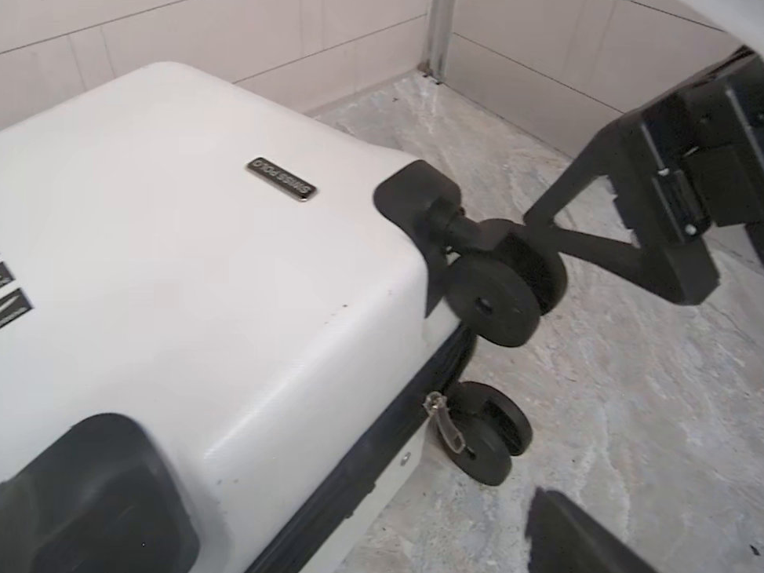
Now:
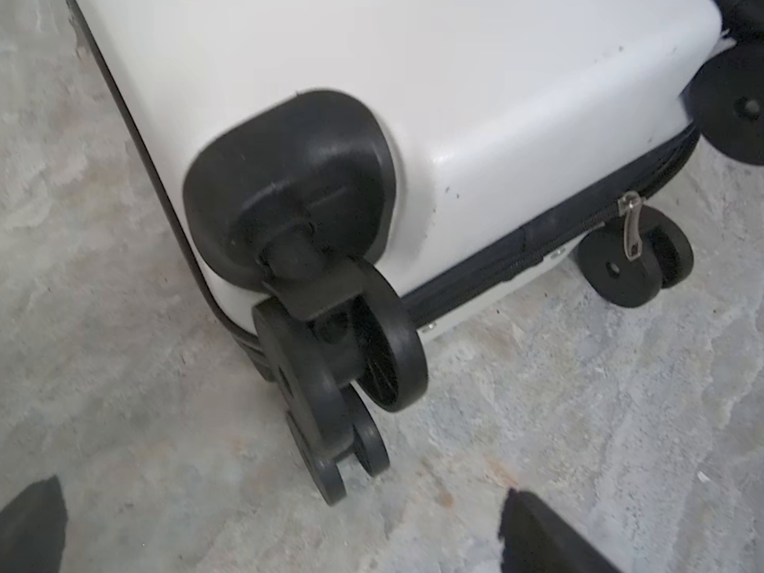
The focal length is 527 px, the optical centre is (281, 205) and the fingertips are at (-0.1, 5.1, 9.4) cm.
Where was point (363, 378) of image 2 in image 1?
out of view
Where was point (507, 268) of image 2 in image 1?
[339, 508]
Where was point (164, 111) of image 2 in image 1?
out of view
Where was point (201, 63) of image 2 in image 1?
out of view
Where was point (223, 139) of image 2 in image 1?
[3, 494]
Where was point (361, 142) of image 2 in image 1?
[132, 460]
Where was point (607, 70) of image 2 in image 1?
[337, 327]
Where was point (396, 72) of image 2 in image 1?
[163, 376]
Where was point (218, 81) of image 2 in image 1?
[3, 428]
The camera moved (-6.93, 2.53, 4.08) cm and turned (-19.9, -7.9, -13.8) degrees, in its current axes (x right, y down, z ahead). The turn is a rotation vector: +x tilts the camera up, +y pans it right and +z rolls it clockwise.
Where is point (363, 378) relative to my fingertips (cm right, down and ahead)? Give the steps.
Match in image 1: out of view, so can't triangulate
Estimated depth: about 21.0 cm
Right of the camera: about 3.3 cm
Down from the camera: about 6.4 cm
Offset = (right, down, depth) - fingertips = (3.3, 6.4, 21.0) - (-0.1, 5.1, 9.4) = (3.4, 1.3, 11.6) cm
Between the fingers? no
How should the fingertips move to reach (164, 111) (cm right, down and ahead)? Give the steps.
Match in image 1: out of view, so can't triangulate
Estimated depth: about 21.5 cm
Right of the camera: about -4.8 cm
Down from the camera: about -3.6 cm
Offset = (right, down, depth) - fingertips = (-4.8, -3.6, 21.5) - (-0.1, 5.1, 9.4) = (-4.7, -8.7, 12.1) cm
Between the fingers? no
